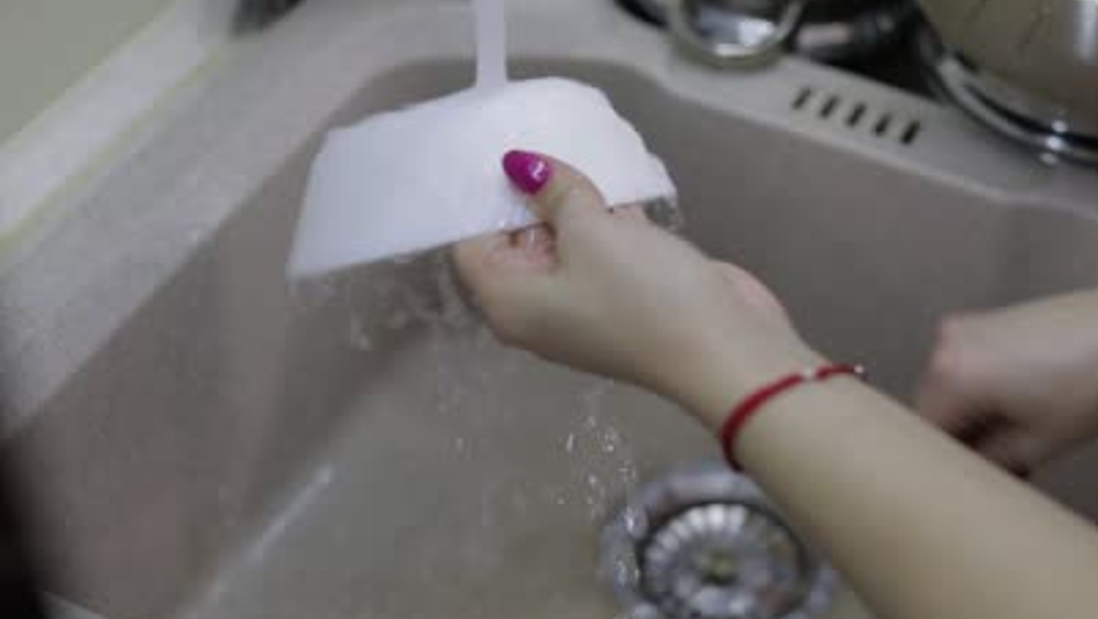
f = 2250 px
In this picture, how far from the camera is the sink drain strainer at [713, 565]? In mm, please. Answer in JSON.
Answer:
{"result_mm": 1106}
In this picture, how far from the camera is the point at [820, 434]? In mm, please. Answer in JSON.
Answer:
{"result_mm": 771}
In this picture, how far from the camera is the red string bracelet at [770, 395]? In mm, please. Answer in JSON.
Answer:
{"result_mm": 786}
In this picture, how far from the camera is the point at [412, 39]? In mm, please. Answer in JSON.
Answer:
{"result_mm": 1117}
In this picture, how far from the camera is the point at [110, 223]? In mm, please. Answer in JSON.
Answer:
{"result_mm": 987}
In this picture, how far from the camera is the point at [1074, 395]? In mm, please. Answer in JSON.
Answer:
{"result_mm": 889}
